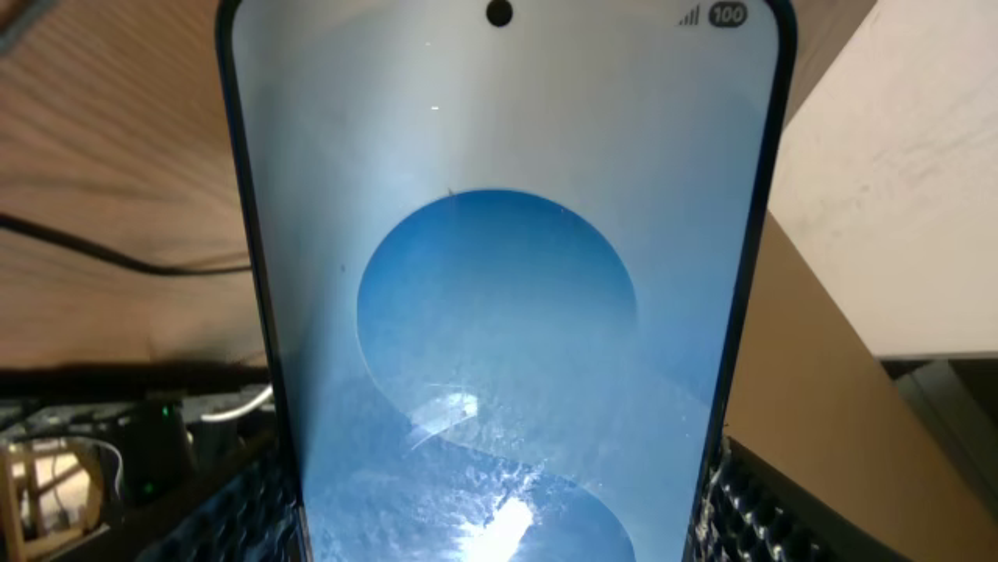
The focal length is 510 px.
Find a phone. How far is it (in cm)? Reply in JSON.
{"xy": [507, 150], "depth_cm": 7.1}
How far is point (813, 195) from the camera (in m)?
0.74
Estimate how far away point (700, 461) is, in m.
0.09
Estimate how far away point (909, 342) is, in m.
0.70
